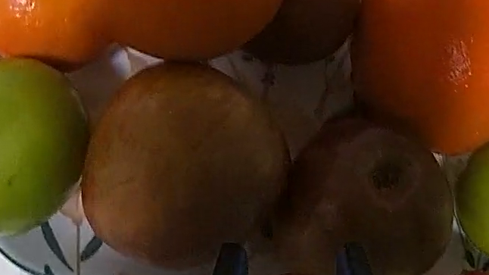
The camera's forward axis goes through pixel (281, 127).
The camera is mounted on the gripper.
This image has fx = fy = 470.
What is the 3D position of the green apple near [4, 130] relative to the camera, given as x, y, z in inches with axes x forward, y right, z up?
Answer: (4.3, -3.1, 0.0)
